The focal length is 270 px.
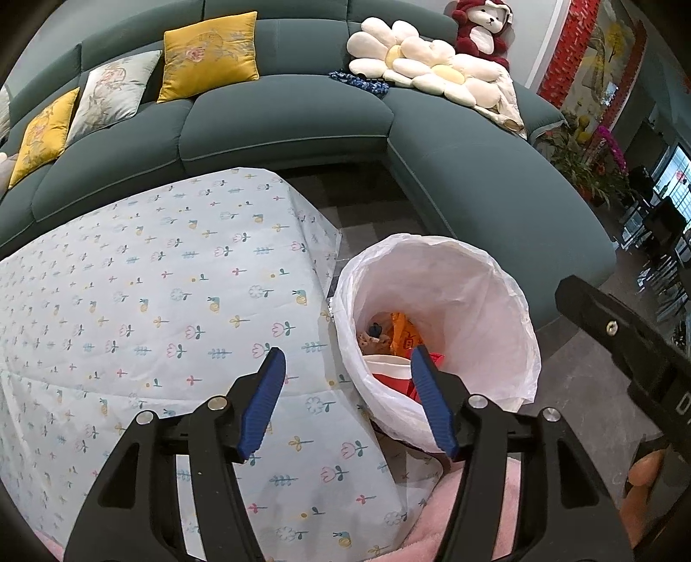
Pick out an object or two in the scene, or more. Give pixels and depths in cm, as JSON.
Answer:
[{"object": "desk", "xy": [151, 302], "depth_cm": 25.2}]

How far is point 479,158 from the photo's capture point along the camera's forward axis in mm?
632

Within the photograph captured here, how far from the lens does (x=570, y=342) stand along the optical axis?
0.836m

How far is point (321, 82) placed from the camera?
31.56 inches

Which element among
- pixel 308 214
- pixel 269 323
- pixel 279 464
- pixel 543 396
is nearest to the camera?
pixel 279 464

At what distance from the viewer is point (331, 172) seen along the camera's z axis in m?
1.133

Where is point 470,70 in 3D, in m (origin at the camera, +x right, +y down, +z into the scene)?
(0.600, -1.012, 0.877)

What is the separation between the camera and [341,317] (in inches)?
9.52

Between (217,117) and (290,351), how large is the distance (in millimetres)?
755

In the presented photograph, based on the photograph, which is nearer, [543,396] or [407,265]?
[407,265]

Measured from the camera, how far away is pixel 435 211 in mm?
645

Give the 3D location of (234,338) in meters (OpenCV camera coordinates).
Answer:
(-0.114, 0.059, 0.249)

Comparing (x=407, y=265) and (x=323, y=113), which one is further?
(x=323, y=113)

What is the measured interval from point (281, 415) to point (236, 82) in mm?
1108

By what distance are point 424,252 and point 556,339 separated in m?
0.960

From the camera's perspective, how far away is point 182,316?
25.1 centimetres

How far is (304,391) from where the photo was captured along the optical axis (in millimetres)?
230

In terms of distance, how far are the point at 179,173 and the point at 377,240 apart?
0.723 meters
